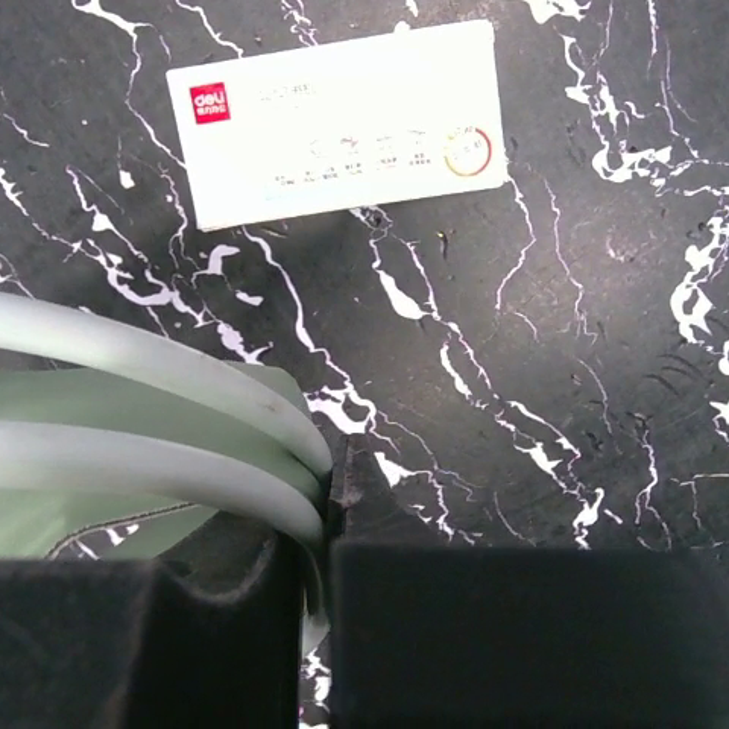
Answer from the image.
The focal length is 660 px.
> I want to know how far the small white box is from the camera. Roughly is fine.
~23 centimeters
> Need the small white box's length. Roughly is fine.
~11 centimeters
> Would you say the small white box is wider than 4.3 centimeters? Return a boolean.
True
